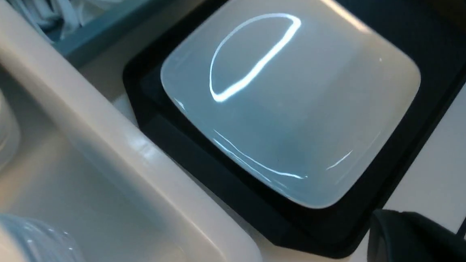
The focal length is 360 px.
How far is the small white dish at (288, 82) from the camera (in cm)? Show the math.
True size ≈ 24.8 cm
Edges: (205, 21), (378, 152)
Size in the image = √((378 - 205)² + (152 - 21)²) = 217 px
Depth = focal length · true size / size in the image = 360 · 24.8 / 217 = 41.1 cm
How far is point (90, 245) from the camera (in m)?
0.331
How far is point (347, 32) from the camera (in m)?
0.459
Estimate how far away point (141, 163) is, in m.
0.225
